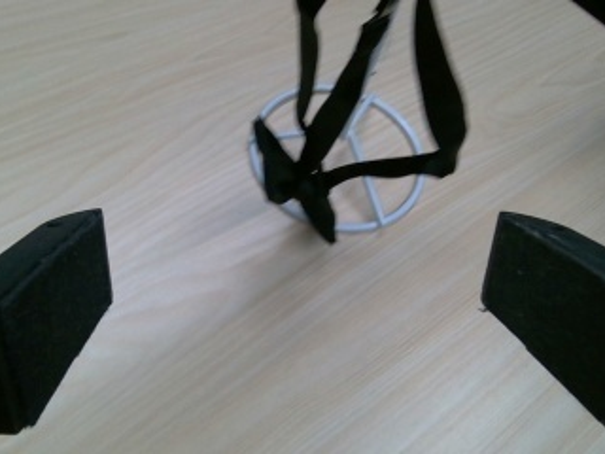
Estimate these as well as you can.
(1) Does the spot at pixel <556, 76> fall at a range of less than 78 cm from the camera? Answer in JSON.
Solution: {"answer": true}
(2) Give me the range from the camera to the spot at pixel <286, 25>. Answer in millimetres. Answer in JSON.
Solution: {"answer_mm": 385}
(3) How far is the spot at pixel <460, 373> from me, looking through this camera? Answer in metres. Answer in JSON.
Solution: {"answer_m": 0.265}
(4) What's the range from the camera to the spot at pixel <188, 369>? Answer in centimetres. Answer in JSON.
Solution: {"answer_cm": 23.5}
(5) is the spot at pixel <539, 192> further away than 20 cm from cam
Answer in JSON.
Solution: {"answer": true}
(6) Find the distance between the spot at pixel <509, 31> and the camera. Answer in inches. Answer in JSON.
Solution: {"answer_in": 17.3}
